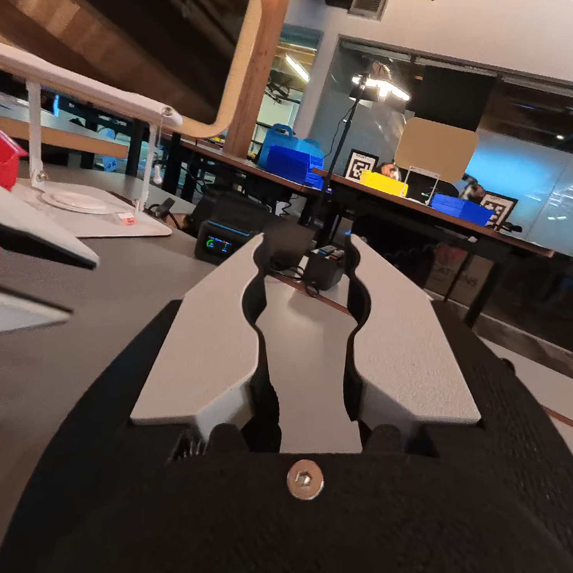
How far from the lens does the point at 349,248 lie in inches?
4.83

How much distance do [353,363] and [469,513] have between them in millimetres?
34

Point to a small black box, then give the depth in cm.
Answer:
(322,271), 45.8 cm

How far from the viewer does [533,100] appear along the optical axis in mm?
2826

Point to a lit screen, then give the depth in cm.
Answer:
[218, 242], 41.4 cm

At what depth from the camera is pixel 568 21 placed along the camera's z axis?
2.499 m

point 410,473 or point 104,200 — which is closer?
point 410,473

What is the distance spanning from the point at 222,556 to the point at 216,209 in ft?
1.446

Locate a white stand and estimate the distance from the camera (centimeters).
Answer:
(98, 211), 44.6 centimeters

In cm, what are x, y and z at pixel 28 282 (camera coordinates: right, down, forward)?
(-20.9, -0.6, 27.0)

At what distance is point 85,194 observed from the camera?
19.03 inches

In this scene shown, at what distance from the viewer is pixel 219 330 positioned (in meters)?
0.086

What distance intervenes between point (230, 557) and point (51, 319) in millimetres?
98

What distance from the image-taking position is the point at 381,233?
175.3 cm

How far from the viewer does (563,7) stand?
2492 millimetres

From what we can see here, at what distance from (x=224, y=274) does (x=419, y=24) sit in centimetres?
428.3

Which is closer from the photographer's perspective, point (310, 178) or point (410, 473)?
point (410, 473)

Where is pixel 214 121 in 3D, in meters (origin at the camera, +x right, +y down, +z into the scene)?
(-0.097, -0.229, 0.420)

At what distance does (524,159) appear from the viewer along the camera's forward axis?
9.649ft
